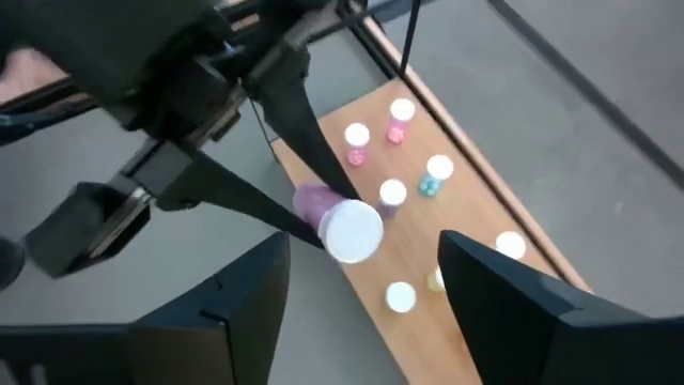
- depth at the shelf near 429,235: 39 centimetres
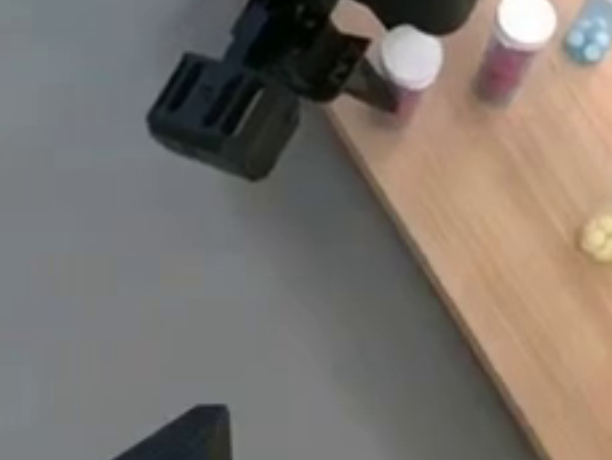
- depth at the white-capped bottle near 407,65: 38 centimetres
